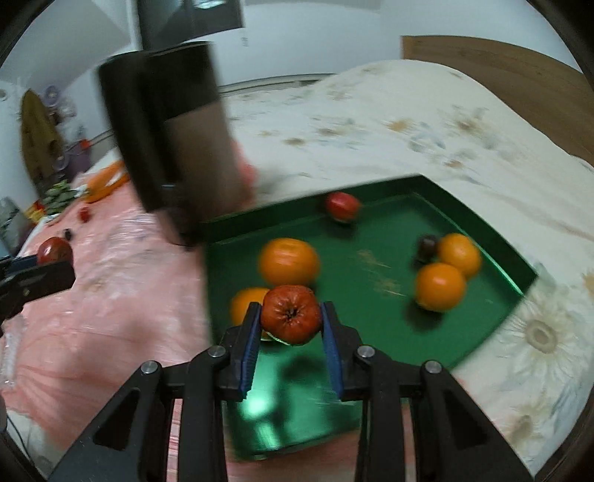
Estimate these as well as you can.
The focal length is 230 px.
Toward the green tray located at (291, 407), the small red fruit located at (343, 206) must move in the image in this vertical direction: down.
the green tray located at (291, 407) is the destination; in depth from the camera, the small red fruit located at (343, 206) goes closer
